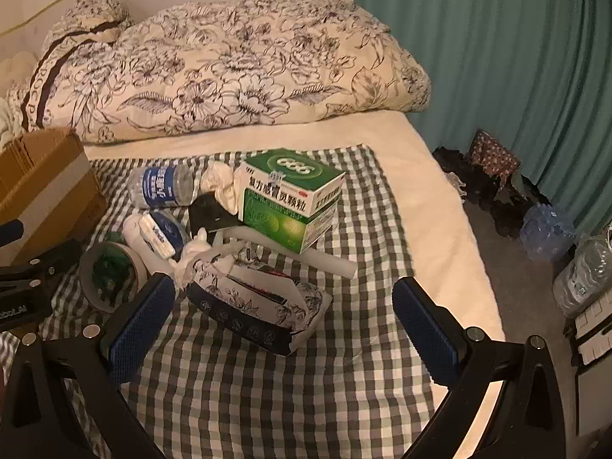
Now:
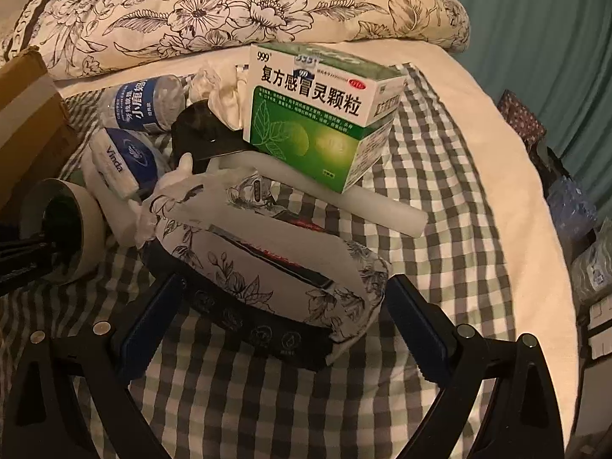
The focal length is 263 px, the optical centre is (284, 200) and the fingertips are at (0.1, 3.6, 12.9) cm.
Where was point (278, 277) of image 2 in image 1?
[261, 300]
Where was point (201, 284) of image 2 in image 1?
[220, 305]
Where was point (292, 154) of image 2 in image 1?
[269, 231]
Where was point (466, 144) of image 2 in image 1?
[398, 209]
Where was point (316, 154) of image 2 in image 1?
[283, 231]
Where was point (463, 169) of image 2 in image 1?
[391, 229]
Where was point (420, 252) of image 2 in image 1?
[353, 288]
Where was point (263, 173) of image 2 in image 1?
[252, 240]
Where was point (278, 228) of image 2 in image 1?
[260, 275]
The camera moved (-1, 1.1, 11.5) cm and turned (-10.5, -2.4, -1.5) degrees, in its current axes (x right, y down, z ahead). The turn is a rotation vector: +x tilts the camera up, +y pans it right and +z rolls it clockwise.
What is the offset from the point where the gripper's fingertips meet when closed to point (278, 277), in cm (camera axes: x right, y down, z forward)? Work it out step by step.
Match in image 1: (261, 300)
Lens distortion: too large to triangulate
Depth by eye ≈ 10.7 cm
Right of the camera = (x − centre x) × depth / focal length = (278 − 284) × 10.7 / 263 = -0.2 cm
Down from the camera = (y − centre y) × depth / focal length = (277 − 200) × 10.7 / 263 = 3.1 cm
From the fingertips = (right, down, depth) − fingertips = (-0.2, 3.1, 10.7) − (0.1, 3.6, 12.9) = (-0.3, -0.5, -2.2) cm
Between the fingers? yes
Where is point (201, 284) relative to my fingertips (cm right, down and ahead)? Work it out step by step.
Match in image 1: (220, 305)
Lens distortion: too large to triangulate
Depth by eye ≈ 11.5 cm
Right of the camera ≈ -3.9 cm
Down from the camera ≈ 3.9 cm
From the fingertips = (right, down, depth) − fingertips = (-3.9, 3.9, 11.5) − (0.1, 3.6, 12.9) = (-4.0, 0.3, -1.4) cm
Between the fingers? maybe
